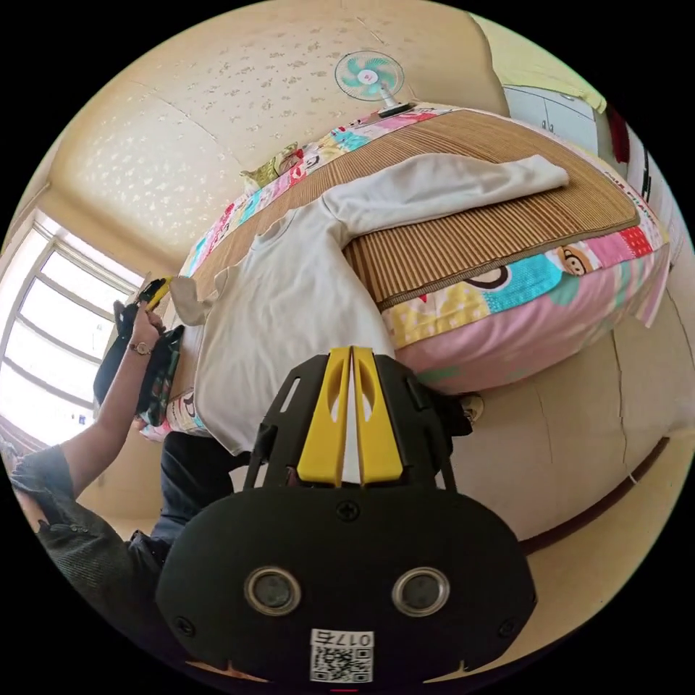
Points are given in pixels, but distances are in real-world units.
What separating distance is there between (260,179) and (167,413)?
153.8 centimetres

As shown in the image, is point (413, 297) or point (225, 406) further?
point (225, 406)

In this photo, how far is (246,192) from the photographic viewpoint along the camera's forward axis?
1.142 metres

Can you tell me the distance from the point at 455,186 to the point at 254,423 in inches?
22.19

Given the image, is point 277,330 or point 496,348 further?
point 277,330

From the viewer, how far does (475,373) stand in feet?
0.990

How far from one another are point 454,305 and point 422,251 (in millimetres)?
115

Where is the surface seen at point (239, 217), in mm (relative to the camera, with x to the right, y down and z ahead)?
(-678, -861, 1006)

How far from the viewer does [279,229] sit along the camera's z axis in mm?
538

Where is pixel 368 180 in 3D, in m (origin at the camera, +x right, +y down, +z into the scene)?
(0.042, -0.345, 0.316)

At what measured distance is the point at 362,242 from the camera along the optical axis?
36.4cm

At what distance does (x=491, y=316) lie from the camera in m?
0.213

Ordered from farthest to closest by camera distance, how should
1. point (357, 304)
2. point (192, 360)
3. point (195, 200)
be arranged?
point (195, 200) > point (192, 360) > point (357, 304)

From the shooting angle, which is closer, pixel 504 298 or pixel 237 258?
pixel 504 298

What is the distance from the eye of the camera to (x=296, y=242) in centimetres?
45.4

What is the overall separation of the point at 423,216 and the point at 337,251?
0.172 m

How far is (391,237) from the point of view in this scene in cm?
32.9

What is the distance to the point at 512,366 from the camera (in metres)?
0.283

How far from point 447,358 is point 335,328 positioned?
0.162m

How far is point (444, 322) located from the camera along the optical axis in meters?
0.236

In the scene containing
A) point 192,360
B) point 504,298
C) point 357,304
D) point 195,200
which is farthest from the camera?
point 195,200

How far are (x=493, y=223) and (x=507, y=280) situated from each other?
119 mm

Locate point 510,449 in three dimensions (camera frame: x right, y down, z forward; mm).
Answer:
(673, 394, 627)
